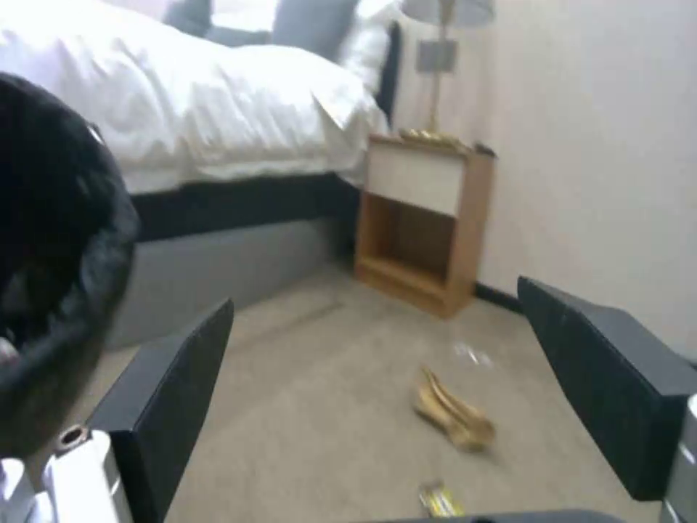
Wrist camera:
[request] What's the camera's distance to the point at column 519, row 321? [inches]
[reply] About 52.5 inches
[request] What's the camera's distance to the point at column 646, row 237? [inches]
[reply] About 45.1 inches
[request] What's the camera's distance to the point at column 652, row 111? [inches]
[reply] About 43.7 inches
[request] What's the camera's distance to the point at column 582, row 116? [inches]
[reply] About 48.0 inches
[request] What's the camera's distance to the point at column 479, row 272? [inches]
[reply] About 58.3 inches
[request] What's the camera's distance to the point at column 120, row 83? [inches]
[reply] About 26.8 inches
